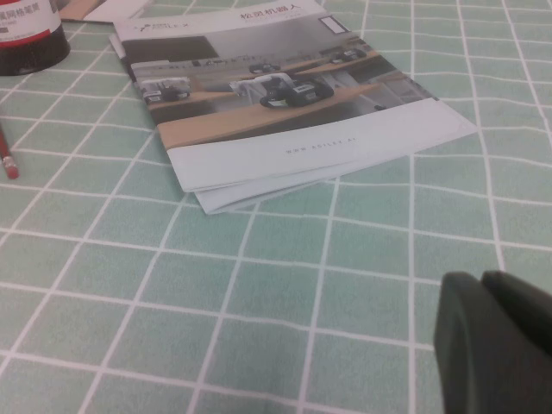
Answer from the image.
> What is the distance between the camera and the surface at <22, 203> (mm)? Format: JSON
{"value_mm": 341}
> Say the depth of the brochure located at <285, 103>. In mm, please. Format: JSON
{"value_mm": 414}
> Between the surface at <221, 331> and the surface at <248, 90>, which is nearer the lens? Format: JSON
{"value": "surface at <221, 331>"}
> is the surface at <319, 388> more distant from the lens than the surface at <130, 65>
Format: JSON
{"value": false}
